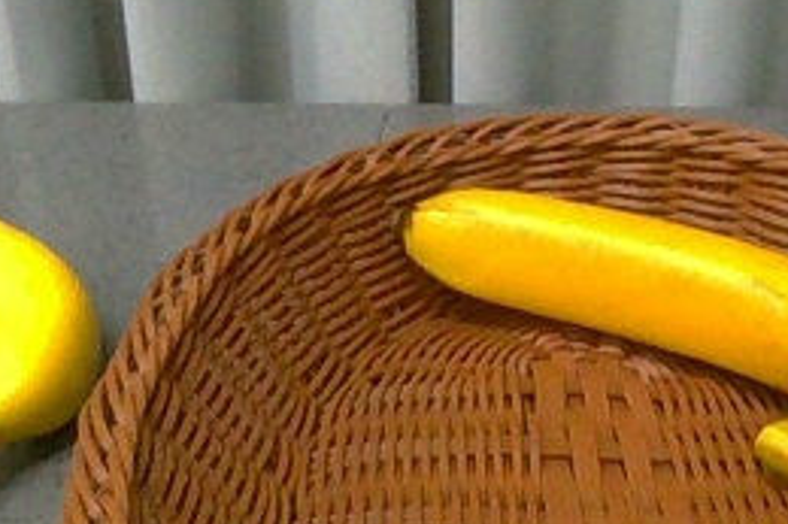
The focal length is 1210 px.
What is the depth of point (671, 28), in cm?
66.7
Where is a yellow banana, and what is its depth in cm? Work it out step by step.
Location: (750, 310)
Endpoints: (674, 349), (715, 235)
Size in the image = sqrt((715 - 674)^2 + (349 - 235)^2) = 121 px
Actual size: about 3.9 cm
Distance = focal length * actual size / size in the image = 1210 * 3.9 / 121 = 39.0 cm
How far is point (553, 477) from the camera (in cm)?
35.3
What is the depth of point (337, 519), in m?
0.336
